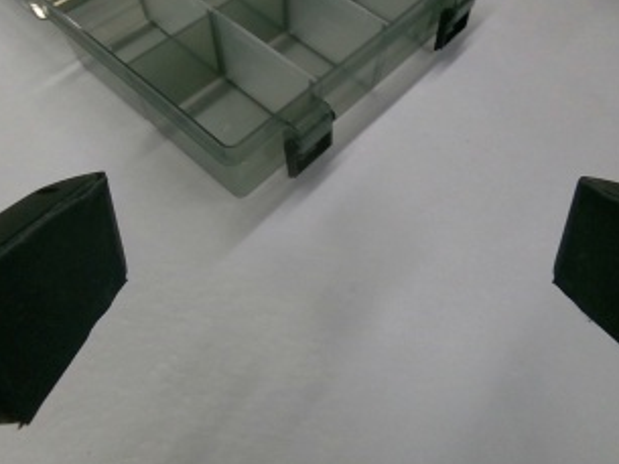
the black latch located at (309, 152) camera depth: 19.7 centimetres
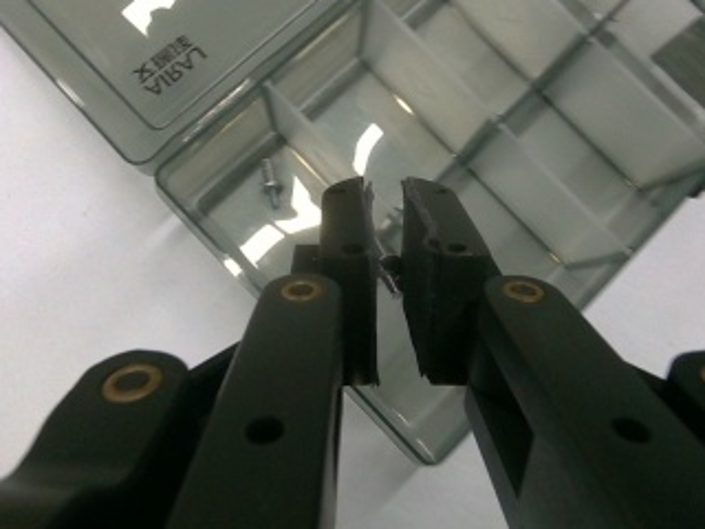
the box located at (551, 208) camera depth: 17.6 centimetres
